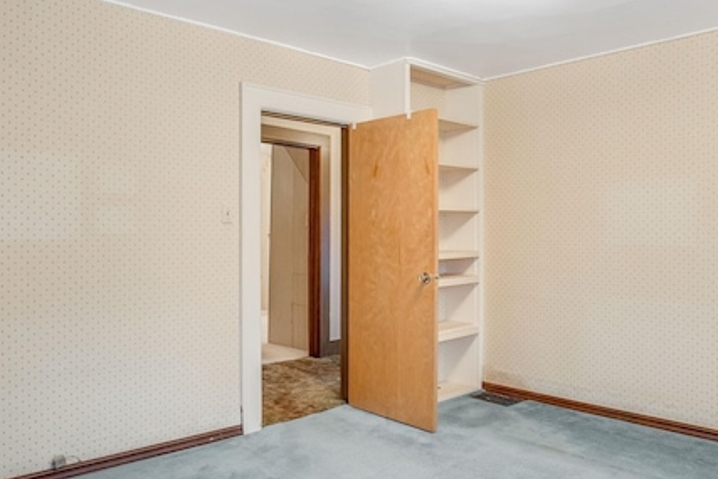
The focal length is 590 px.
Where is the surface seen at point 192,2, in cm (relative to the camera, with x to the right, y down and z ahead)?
(-85, -121, 304)

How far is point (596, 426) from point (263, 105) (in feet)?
9.37

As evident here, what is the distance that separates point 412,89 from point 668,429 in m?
2.86

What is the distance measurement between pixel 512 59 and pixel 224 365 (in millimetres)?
2756

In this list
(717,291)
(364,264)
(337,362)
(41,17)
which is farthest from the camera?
(337,362)

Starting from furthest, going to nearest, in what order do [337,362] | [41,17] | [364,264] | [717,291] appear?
[337,362] > [364,264] > [717,291] > [41,17]

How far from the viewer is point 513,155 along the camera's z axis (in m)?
4.39

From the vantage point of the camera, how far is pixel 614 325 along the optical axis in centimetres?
384

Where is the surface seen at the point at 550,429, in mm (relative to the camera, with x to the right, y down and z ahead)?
(1166, 1155, 3556)

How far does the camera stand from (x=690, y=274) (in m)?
3.49

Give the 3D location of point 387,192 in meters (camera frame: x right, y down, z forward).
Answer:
(0.19, -0.30, 3.83)

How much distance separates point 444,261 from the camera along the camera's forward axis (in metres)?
4.72

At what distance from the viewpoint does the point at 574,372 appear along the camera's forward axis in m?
4.04

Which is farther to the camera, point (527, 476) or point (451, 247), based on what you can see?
point (451, 247)

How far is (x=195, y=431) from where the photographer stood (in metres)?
3.36

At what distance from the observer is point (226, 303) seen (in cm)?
349

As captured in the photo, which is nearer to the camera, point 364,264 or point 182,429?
point 182,429

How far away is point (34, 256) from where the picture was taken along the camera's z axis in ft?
9.17

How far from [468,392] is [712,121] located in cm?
243

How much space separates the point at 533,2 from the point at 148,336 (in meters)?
2.65

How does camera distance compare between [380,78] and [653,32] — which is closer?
[653,32]

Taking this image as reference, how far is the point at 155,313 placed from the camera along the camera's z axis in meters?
3.20

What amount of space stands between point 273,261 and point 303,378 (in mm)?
1968
